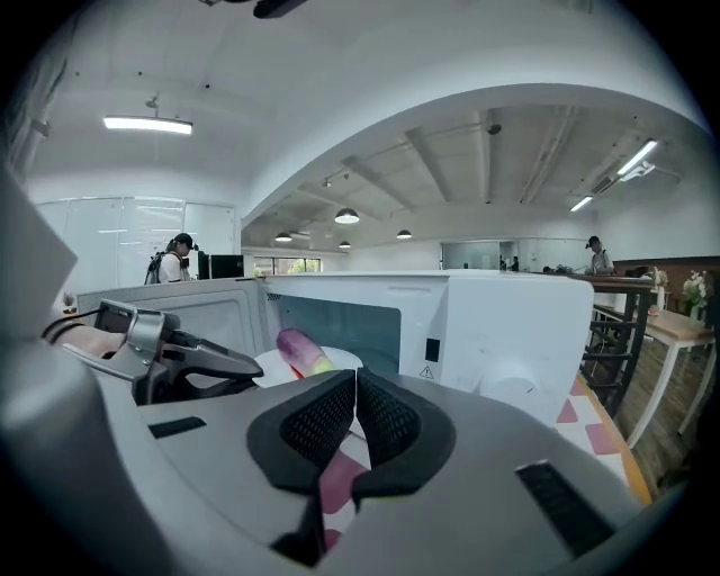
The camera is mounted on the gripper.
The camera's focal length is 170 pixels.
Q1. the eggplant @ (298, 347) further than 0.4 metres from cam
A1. No

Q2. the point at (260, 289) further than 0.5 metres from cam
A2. No

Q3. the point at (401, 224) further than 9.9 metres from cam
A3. No

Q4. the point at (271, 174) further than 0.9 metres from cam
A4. Yes

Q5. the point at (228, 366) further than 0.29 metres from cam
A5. No

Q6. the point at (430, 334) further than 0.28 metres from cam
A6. No

